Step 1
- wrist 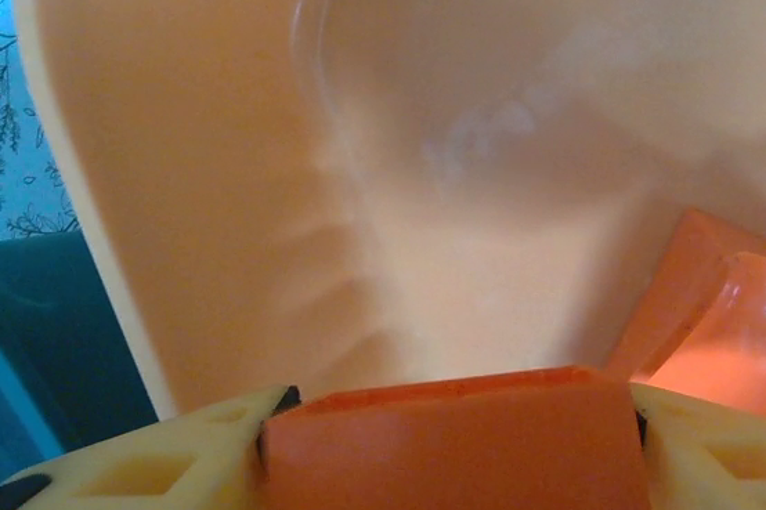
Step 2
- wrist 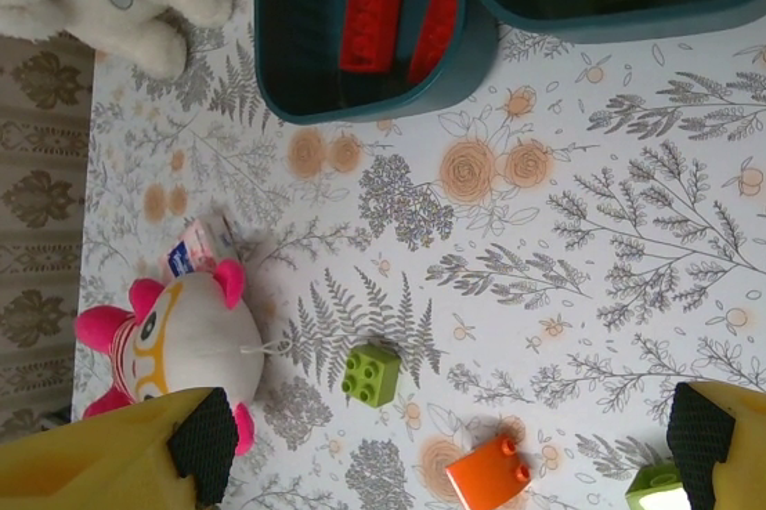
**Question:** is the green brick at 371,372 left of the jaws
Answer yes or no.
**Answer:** Yes

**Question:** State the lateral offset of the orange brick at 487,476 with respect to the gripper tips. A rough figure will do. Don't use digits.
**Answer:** Right by two centimetres

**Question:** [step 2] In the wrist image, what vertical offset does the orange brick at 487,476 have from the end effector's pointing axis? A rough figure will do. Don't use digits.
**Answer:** Down by twenty centimetres

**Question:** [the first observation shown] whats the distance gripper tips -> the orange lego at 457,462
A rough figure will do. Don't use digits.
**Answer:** Three centimetres

